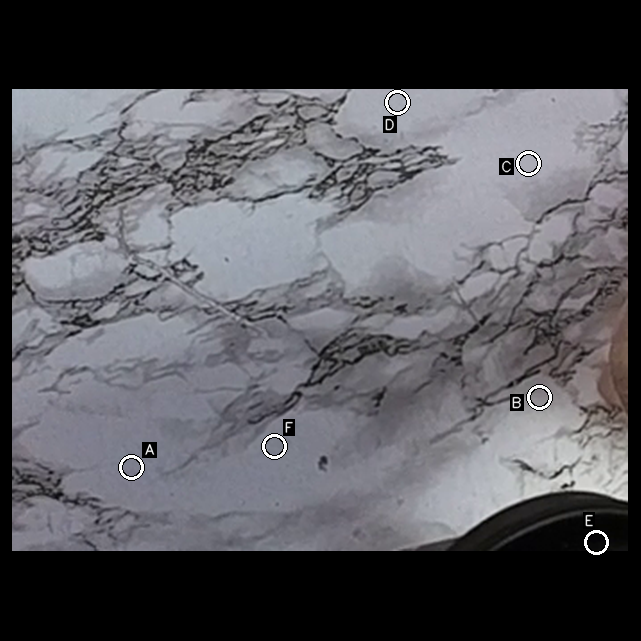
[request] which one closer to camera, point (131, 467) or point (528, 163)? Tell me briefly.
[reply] Should be point (131, 467).
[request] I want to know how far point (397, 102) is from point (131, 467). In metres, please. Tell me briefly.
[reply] ~0.191 metres
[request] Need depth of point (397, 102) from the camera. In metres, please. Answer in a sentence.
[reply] That's 0.265 metres.
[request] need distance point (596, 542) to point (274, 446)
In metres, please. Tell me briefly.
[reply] Estimated: 0.131 metres.
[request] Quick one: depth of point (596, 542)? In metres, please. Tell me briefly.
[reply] Depth: 0.094 metres.
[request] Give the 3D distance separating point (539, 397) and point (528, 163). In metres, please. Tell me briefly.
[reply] Straight line: 0.113 metres.
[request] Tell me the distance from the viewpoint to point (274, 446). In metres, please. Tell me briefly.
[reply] Close to 0.208 metres.
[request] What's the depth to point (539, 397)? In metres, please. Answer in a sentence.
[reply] That's 0.230 metres.
